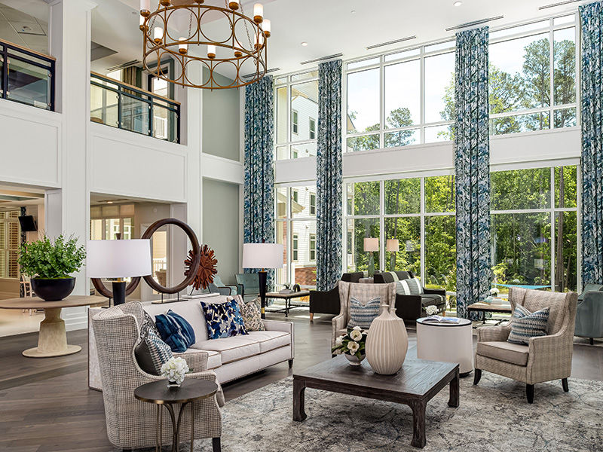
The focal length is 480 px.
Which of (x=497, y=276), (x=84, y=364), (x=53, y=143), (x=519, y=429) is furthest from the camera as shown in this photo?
(x=497, y=276)

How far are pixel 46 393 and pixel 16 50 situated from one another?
5573 millimetres

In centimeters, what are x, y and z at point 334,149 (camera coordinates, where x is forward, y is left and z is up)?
(1071, -73, 171)

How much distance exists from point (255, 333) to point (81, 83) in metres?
5.67

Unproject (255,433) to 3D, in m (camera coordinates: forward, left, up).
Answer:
(3.54, 0.34, -1.53)

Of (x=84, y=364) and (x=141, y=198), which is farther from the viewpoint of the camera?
(x=141, y=198)

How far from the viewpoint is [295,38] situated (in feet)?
32.4

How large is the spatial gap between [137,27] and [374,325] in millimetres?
8266

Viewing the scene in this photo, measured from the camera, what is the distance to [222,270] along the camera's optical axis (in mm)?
11664

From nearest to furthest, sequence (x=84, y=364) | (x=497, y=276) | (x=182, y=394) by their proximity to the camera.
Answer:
(x=182, y=394)
(x=84, y=364)
(x=497, y=276)

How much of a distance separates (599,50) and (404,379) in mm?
7445

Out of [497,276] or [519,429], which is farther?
[497,276]

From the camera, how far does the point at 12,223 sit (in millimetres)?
12398

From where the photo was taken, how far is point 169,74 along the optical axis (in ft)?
35.6

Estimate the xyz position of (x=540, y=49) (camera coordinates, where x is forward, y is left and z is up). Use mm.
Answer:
(9094, -4529, 3345)

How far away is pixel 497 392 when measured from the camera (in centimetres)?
454

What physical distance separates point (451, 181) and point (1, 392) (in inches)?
322

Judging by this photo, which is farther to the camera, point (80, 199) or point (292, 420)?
point (80, 199)

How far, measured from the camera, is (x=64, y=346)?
6.36 meters

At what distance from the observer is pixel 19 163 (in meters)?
7.25

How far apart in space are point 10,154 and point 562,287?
9.40 metres

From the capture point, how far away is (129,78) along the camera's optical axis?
11555 mm

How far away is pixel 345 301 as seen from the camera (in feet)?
20.0
